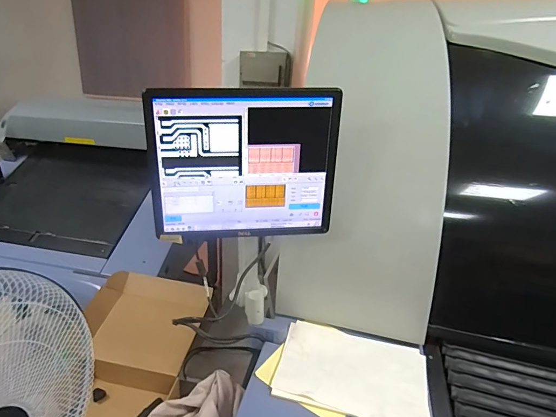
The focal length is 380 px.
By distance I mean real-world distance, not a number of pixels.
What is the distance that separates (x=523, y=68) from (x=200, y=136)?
724 mm

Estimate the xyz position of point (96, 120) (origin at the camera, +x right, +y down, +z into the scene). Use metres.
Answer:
(-1.006, -0.489, 2.008)

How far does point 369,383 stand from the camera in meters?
0.81

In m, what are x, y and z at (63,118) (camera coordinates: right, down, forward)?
(-1.124, -0.470, 1.880)

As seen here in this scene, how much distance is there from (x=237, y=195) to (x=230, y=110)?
17.2 cm

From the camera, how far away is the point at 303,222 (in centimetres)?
81.8

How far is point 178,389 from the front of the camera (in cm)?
102.6

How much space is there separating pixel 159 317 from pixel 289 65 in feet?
3.62

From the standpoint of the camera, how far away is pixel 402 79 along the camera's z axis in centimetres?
92.1

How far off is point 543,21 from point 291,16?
85.8 cm

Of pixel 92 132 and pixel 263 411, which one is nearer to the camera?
pixel 263 411

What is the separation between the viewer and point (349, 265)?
95.3cm

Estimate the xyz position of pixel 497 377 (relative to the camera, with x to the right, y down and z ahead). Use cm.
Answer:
(49.6, 38.6, 89.8)

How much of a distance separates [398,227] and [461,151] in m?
0.21

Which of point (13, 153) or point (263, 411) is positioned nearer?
point (263, 411)

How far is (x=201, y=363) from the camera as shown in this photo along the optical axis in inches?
55.91

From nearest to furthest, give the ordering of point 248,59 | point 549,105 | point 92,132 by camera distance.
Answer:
point 549,105, point 248,59, point 92,132

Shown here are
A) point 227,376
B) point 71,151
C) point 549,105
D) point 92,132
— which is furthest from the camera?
point 92,132

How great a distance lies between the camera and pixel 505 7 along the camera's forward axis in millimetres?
1046

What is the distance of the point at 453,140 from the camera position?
86.2 centimetres

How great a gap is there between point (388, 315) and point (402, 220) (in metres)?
0.24

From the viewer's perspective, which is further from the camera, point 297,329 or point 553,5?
point 553,5

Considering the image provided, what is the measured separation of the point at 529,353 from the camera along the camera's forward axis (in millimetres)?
917
